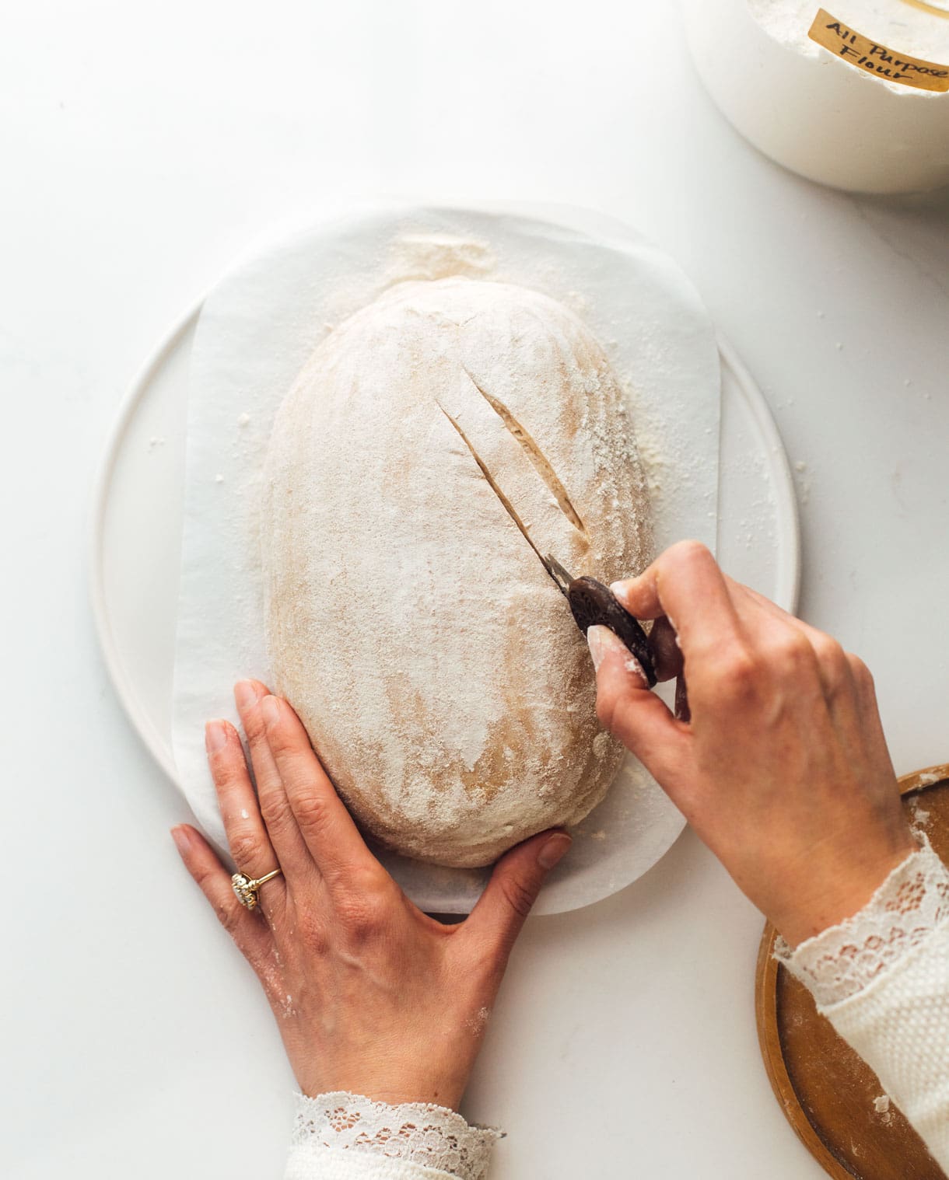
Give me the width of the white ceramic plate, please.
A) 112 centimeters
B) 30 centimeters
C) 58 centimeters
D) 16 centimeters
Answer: B) 30 centimeters
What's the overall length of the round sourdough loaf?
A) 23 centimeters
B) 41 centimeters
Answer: A) 23 centimeters
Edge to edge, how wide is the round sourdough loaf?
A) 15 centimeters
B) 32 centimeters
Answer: A) 15 centimeters
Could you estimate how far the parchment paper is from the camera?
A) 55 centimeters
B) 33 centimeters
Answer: A) 55 centimeters
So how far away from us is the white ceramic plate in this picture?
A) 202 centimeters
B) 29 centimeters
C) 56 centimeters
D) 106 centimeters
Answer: C) 56 centimeters
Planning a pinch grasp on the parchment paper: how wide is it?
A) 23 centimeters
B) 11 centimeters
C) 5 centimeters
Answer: A) 23 centimeters
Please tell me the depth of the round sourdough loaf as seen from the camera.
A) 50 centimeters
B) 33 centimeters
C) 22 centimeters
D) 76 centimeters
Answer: A) 50 centimeters
